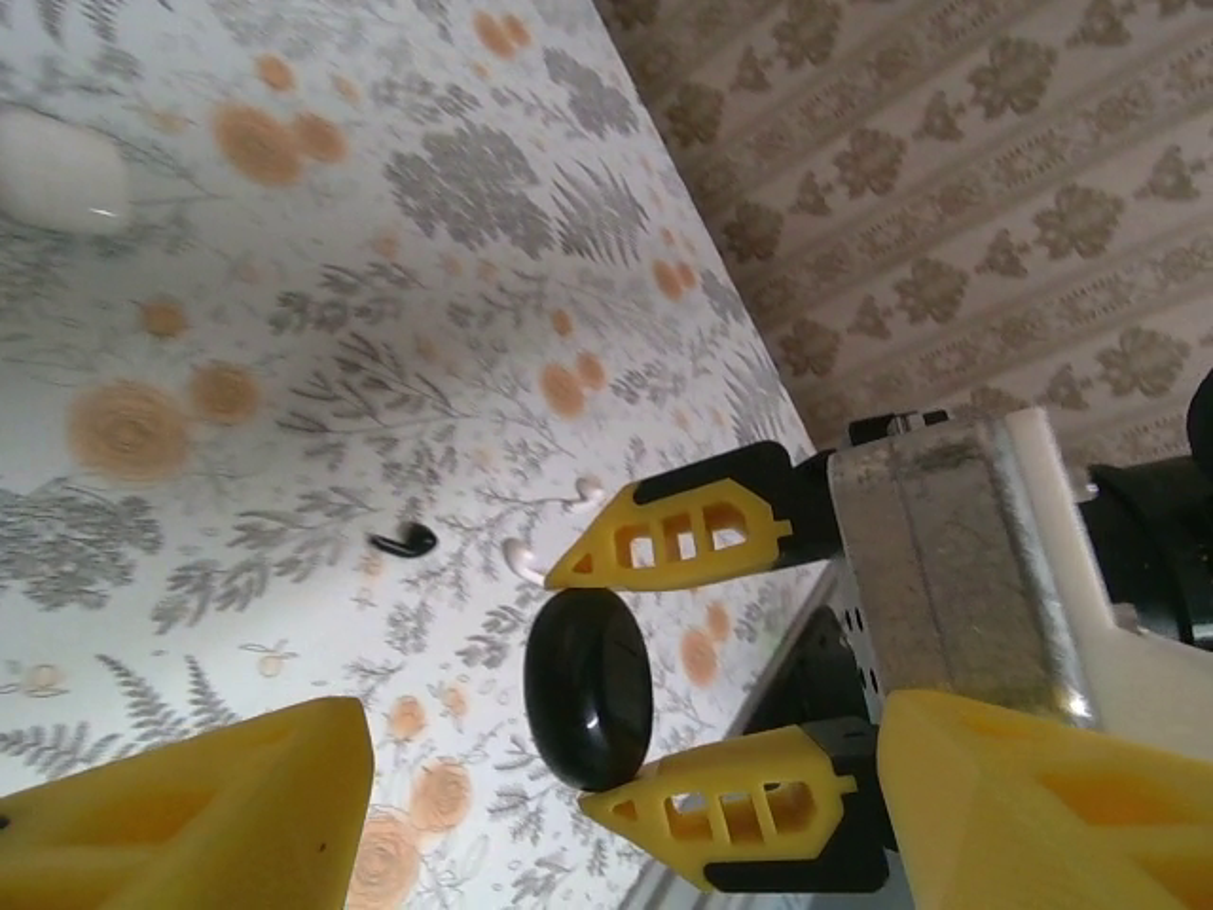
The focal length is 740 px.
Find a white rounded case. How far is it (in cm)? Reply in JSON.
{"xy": [57, 167], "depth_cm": 27.3}
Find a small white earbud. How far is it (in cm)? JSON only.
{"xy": [522, 558], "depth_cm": 41.1}
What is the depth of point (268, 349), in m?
0.34
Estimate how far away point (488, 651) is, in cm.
37.3
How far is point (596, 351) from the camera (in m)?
0.54
